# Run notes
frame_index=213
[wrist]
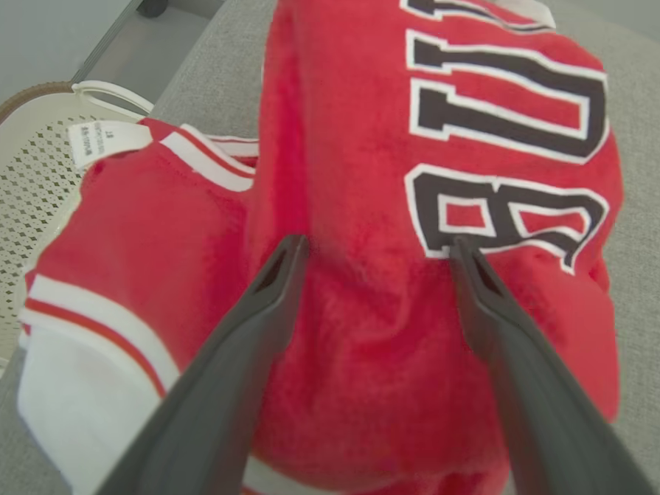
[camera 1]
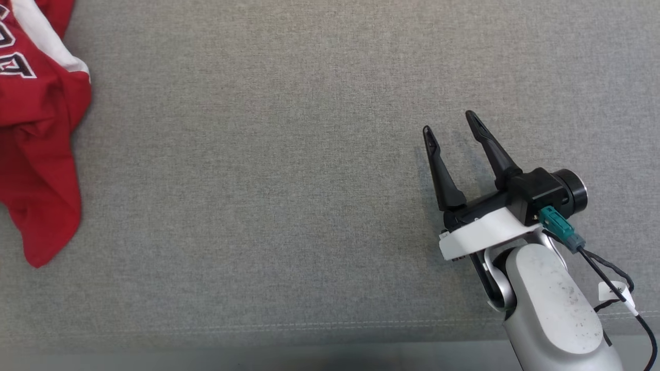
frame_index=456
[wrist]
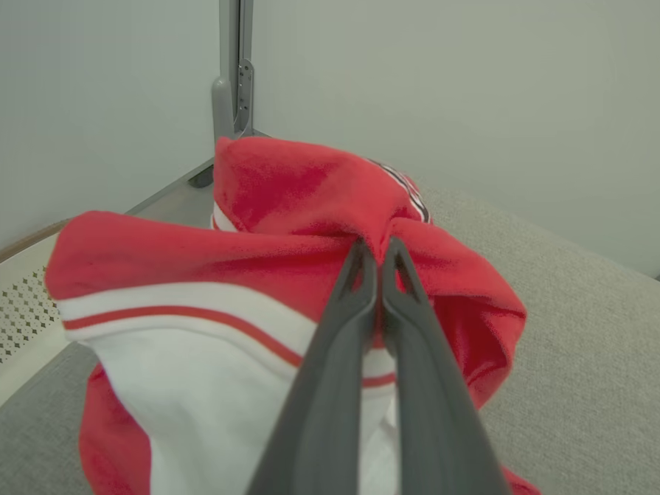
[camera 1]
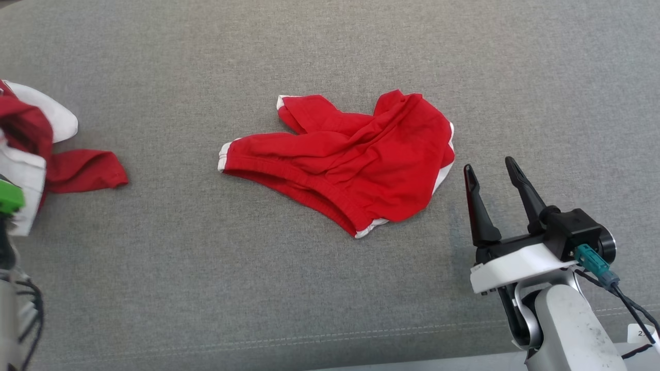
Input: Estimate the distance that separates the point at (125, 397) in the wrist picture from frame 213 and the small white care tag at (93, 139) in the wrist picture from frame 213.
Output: 119 mm.
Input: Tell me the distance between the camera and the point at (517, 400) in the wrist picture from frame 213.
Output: 65 mm.
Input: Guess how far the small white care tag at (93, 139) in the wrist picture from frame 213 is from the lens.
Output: 168 mm.
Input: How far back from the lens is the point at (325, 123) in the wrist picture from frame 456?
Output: 784 mm.
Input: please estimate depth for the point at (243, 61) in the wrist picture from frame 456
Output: 785 mm.
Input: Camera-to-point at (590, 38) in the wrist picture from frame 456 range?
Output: 474 mm.
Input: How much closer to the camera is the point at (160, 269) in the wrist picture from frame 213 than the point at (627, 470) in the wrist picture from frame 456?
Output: 66 mm.
